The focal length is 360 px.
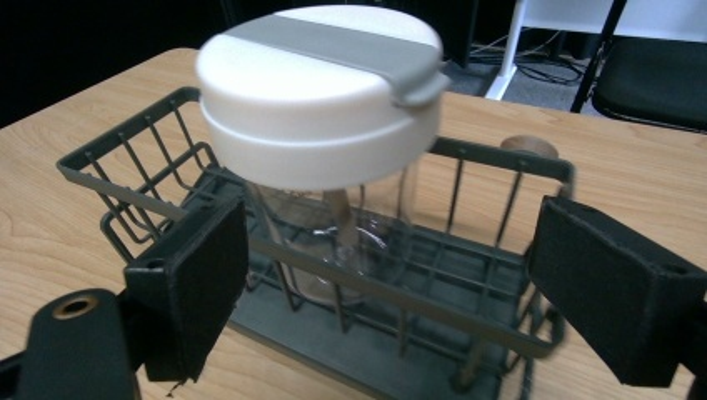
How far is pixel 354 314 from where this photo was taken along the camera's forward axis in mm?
194

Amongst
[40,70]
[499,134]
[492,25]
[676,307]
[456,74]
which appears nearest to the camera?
[676,307]

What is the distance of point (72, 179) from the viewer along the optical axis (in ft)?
0.579

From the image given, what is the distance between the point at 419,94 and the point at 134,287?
0.081 meters

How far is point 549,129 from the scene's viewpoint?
35.5cm

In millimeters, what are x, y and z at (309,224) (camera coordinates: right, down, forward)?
(-15, 8, 126)

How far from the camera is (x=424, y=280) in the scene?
19.9 centimetres

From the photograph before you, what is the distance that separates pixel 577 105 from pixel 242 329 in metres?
0.888

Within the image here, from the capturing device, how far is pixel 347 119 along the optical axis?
3.78 inches

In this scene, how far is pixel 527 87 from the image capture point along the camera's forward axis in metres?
1.580

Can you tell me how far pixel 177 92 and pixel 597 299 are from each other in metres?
0.242

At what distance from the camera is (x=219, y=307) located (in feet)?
0.263

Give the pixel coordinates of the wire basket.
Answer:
(466, 275)

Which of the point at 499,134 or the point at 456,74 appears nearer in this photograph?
the point at 499,134

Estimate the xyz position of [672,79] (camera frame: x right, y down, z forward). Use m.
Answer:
(0.650, -0.247, 0.728)

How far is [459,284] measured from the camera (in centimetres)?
19.5

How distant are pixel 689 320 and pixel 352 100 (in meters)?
0.081

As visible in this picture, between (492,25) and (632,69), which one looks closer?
(632,69)
